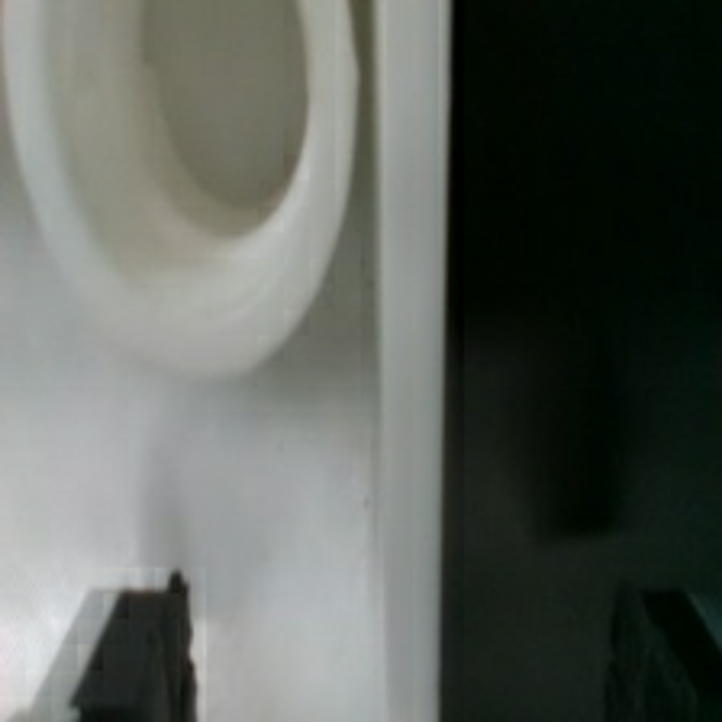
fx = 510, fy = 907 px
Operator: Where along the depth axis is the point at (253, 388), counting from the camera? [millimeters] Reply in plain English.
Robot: The distance between the lens and the point at (253, 388) is 83 mm.
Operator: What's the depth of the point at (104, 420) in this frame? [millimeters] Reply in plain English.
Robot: The point at (104, 420) sits 84 mm from the camera.
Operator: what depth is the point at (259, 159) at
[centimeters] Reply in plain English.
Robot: Relative to the camera, the point at (259, 159) sits at a depth of 7.6 cm.
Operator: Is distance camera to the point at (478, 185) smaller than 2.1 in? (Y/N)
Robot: N.
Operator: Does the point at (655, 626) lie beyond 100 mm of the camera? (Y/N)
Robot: N.
